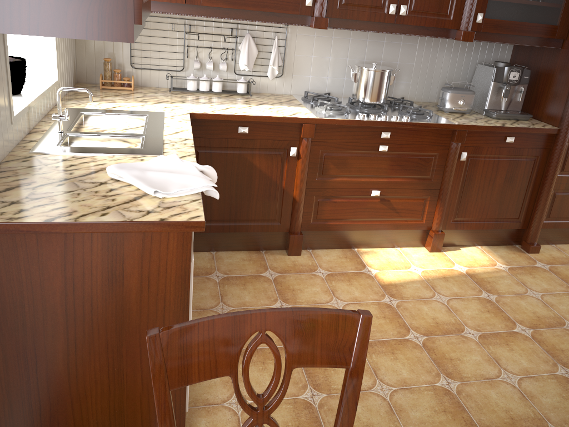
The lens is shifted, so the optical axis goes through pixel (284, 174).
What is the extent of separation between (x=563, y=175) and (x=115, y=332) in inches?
112

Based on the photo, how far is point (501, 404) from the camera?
189 cm

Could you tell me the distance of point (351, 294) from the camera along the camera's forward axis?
8.22 ft

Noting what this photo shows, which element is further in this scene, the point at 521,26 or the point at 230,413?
the point at 521,26

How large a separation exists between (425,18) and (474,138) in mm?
746

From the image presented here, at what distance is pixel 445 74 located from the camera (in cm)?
331

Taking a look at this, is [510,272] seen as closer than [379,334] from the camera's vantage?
No

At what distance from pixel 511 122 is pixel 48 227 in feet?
8.67

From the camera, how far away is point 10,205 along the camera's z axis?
1276mm

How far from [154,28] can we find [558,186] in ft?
8.73

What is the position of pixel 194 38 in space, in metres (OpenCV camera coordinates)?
(-0.53, -0.80, 2.88)

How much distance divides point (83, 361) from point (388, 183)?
6.33ft

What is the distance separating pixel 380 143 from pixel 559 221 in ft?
4.72

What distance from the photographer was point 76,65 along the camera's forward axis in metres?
2.80

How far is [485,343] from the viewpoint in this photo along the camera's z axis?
2.23m

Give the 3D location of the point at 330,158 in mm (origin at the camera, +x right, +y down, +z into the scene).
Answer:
(256, -85, 2706)

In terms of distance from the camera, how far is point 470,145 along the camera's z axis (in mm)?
2868

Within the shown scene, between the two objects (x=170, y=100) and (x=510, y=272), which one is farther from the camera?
(x=510, y=272)

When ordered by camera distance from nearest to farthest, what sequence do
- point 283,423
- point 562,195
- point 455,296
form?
1. point 283,423
2. point 455,296
3. point 562,195

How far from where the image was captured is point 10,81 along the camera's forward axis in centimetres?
163

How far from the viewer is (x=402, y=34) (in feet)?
8.79

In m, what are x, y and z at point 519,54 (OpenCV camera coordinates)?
(1.57, -0.80, 3.28)

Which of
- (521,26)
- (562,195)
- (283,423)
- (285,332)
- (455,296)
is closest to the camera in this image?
(285,332)
